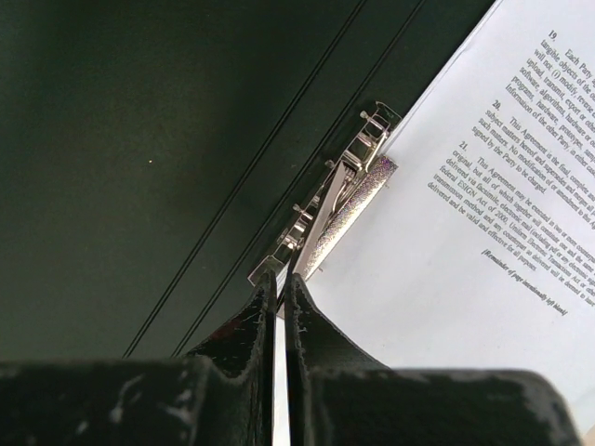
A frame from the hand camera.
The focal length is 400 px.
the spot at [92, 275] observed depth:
18 centimeters
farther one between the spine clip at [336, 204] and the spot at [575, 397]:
The spot at [575, 397]
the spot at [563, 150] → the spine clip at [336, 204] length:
11 centimeters
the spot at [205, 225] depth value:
18 centimeters
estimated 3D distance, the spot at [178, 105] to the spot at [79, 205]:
6 centimeters
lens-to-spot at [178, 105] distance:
16 centimeters
